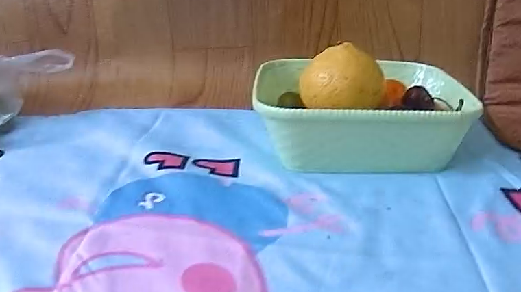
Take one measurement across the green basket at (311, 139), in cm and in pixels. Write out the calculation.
Physical size ≈ 15.5 cm
Edge pixels: (260, 114), (477, 119)
Size in the image = √((477 - 260)² + (119 - 114)²) = 217 px
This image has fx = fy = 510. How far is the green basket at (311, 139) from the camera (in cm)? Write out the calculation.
Depth = focal length · physical size / size in the image = 510 · 15.5 / 217 = 36.4 cm
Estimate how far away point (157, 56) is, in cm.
52.7
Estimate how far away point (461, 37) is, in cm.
50.8
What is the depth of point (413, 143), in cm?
35.6
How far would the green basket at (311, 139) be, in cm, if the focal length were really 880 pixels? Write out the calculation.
Depth = focal length · physical size / size in the image = 880 · 15.5 / 217 = 62.9 cm
